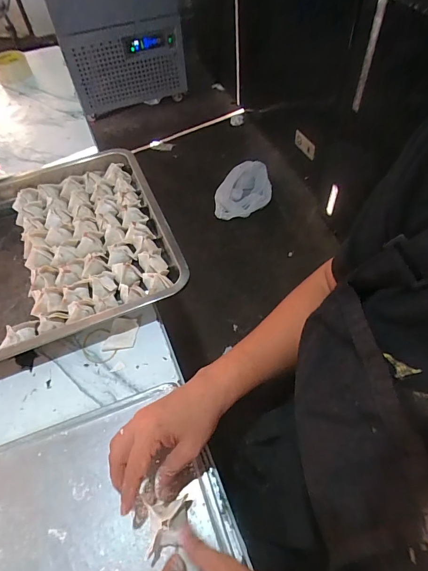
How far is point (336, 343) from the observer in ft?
0.952

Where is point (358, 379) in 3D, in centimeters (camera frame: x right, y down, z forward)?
(10.9, 7.1, 27.0)

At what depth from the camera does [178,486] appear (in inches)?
14.80

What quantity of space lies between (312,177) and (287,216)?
197mm

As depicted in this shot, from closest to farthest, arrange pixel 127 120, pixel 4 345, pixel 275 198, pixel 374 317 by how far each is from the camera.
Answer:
pixel 374 317
pixel 4 345
pixel 275 198
pixel 127 120

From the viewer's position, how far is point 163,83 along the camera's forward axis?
2.118 m

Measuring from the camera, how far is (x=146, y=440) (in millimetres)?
332

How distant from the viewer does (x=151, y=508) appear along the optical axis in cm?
36.1

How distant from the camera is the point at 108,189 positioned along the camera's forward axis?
682 millimetres

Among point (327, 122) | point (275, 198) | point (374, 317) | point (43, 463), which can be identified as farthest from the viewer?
point (275, 198)

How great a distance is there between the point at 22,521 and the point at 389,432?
378 mm

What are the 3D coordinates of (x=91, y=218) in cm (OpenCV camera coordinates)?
(-21.6, -11.9, 63.0)

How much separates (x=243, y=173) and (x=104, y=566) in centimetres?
152.7

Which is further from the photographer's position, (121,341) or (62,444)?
(121,341)

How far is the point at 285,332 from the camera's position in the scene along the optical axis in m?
0.395

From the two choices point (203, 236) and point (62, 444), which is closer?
point (62, 444)

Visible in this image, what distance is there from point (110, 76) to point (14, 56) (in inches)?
36.16

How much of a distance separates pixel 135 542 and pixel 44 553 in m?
0.092

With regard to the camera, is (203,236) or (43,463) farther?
(203,236)

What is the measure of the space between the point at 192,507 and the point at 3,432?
0.247 meters

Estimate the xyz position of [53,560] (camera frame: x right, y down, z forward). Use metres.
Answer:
(-0.161, 0.276, 0.355)

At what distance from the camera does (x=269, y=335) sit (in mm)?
399

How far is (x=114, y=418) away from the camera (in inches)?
16.92
